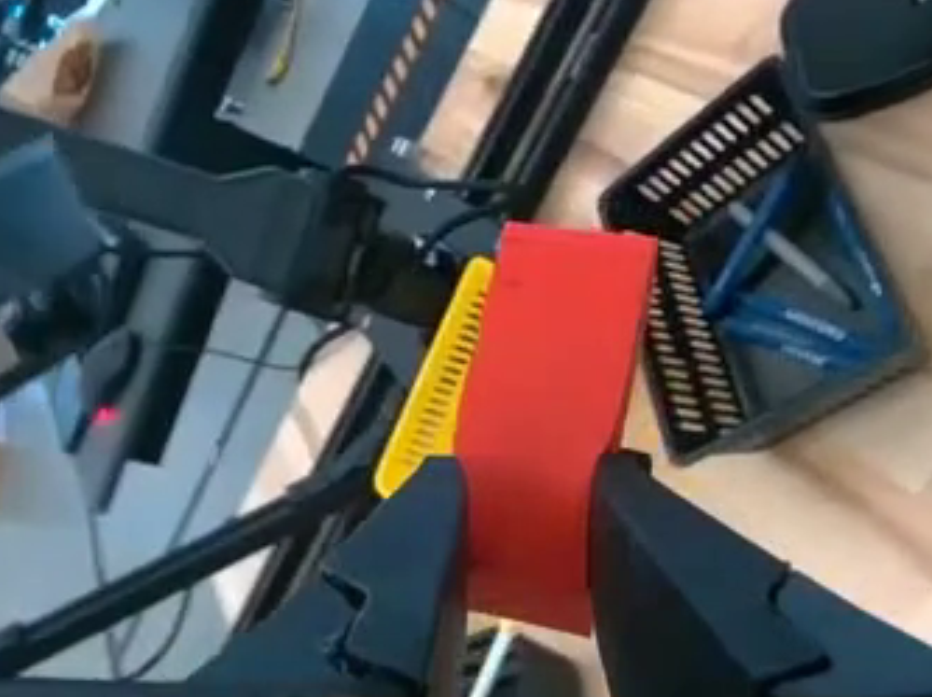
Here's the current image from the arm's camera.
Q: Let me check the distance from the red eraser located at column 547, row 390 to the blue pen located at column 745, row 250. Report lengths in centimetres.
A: about 35.3 centimeters
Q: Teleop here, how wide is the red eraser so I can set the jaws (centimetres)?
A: about 1.9 centimeters
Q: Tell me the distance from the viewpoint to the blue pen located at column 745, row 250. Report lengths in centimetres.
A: about 43.3 centimeters
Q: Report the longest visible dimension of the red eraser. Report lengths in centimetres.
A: about 4.9 centimeters
